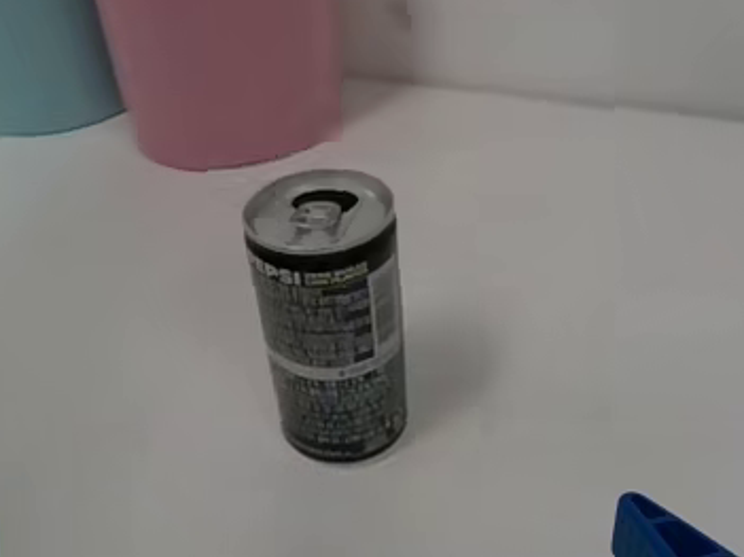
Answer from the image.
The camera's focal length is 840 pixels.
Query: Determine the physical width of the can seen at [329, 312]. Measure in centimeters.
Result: The width across the can seen at [329, 312] works out to 5.0 centimeters.
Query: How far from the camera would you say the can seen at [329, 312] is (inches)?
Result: The can seen at [329, 312] sits 11.0 inches from the camera.
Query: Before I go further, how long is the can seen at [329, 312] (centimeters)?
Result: In the real world, the longest dimension of the can seen at [329, 312] is about 11.2 centimeters.
